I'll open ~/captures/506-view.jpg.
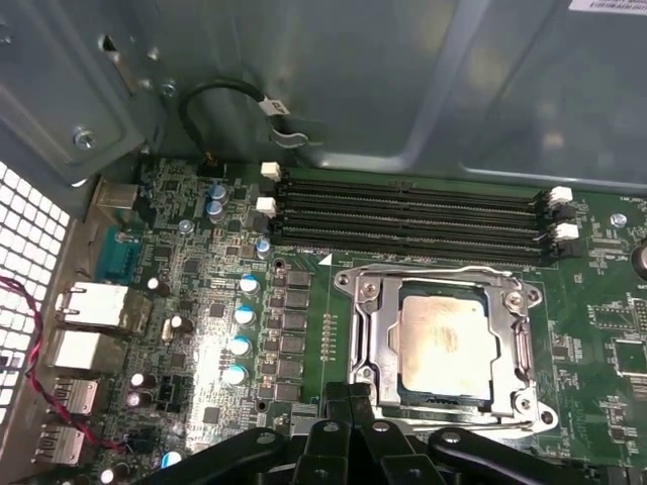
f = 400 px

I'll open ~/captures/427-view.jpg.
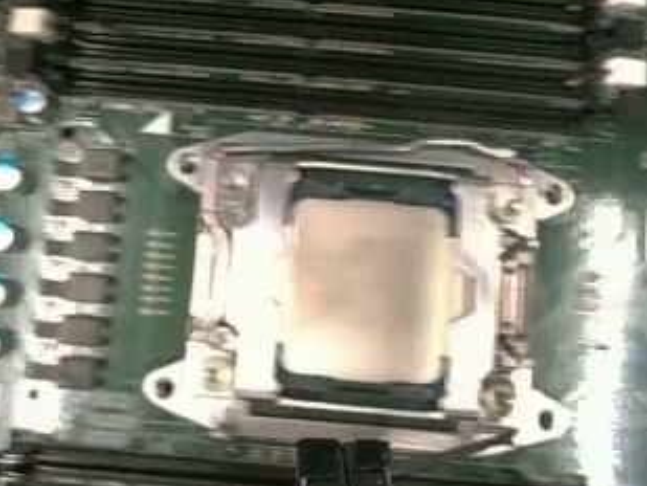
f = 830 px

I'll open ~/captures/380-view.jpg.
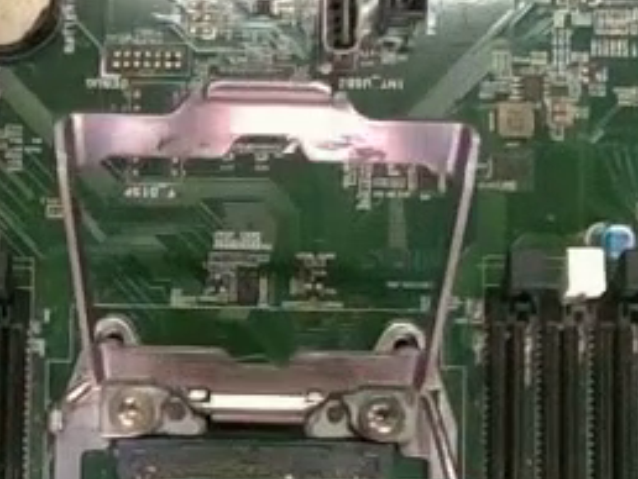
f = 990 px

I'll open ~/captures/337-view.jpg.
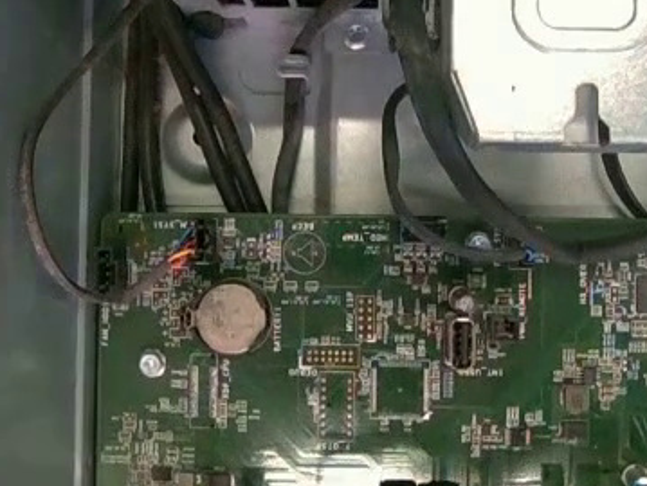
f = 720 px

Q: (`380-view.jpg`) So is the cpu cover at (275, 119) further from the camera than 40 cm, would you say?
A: No
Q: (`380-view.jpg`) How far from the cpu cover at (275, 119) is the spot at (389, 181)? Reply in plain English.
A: ~2.5 cm
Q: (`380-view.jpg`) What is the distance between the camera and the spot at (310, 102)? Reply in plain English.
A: 18.9 cm from the camera.
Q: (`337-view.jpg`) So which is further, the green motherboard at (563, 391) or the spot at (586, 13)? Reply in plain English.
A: Probably the green motherboard at (563, 391).
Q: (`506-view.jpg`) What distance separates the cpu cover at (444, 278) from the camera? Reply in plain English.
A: Close to 19.6 cm.
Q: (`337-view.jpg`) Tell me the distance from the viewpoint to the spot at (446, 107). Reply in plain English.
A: It's roughly 13.7 cm from the lens.
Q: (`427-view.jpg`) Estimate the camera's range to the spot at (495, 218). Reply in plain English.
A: Somewhere near 20.9 cm.
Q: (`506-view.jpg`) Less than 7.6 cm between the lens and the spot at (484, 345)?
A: No
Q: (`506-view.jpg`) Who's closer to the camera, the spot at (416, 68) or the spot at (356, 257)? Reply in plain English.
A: The closer one is the spot at (416, 68).
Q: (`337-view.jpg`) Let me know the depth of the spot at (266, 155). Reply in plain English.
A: Roughly 22.7 cm from the viewpoint.
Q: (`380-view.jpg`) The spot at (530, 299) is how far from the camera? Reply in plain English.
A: Maybe 18.4 cm.
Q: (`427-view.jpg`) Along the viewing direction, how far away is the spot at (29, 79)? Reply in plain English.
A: It's about 19.7 cm away.
